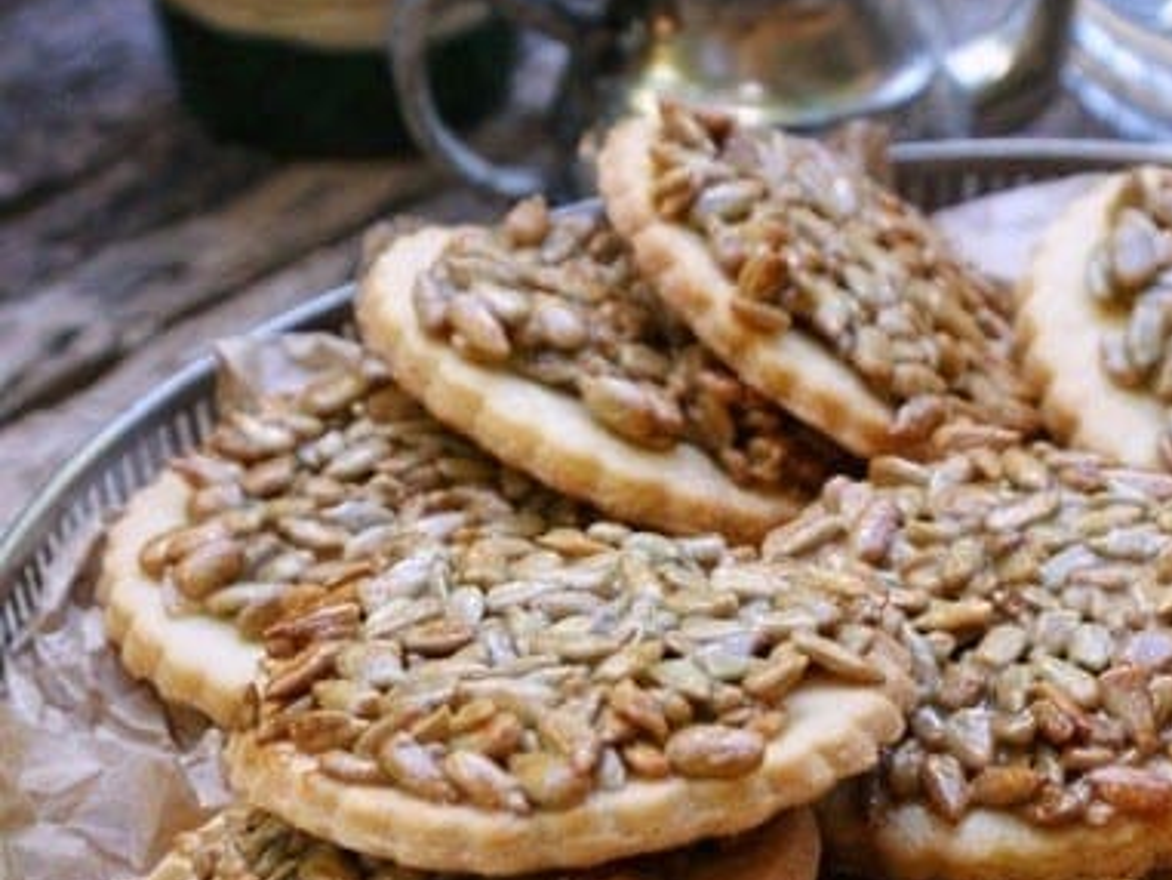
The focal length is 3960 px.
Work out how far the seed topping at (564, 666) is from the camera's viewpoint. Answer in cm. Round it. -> 43 cm
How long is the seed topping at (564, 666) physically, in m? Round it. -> 0.07 m
